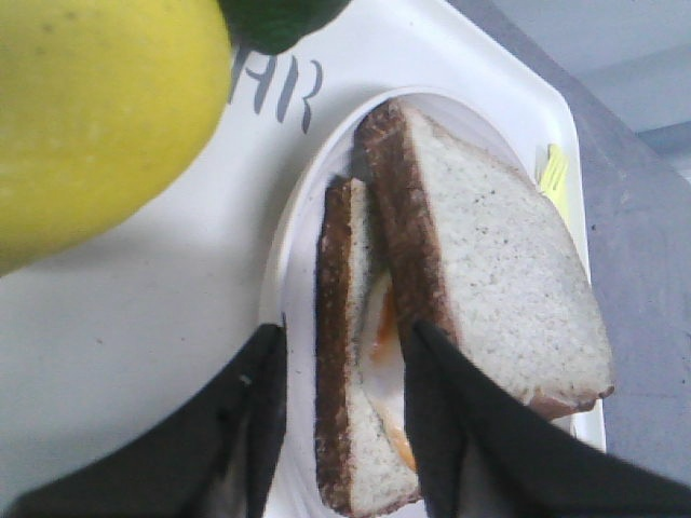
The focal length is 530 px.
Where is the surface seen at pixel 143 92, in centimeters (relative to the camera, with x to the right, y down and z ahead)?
(-3.4, -2.4, 8.8)

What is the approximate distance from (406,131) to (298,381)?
0.09 meters

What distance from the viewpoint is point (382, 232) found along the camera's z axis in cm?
18.2

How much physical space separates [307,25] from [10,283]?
3.90 inches

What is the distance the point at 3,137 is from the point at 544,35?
0.39 m

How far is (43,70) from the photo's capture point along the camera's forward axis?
0.253ft

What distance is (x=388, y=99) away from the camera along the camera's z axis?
0.627ft

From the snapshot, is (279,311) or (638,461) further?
(638,461)

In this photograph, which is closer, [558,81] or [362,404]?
[362,404]

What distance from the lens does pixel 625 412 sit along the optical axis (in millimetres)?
427

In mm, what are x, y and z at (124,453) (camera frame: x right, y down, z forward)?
(-29, 28, 69)

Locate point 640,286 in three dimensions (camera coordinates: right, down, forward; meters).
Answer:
(0.270, 0.047, 0.490)

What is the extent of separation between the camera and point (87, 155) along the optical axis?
3.33 inches

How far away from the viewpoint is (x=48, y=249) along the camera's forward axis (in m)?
0.09

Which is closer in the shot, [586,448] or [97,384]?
[586,448]

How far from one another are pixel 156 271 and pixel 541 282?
0.473 ft

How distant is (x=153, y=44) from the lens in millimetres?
89

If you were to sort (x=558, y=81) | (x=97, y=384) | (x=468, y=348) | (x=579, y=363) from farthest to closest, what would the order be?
(x=558, y=81)
(x=579, y=363)
(x=468, y=348)
(x=97, y=384)

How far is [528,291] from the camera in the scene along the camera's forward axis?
0.20m

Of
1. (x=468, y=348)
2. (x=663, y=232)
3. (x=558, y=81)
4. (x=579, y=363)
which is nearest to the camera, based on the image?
(x=468, y=348)

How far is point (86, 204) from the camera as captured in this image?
0.296 ft

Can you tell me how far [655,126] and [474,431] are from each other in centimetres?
55.6

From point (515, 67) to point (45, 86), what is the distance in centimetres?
29.7
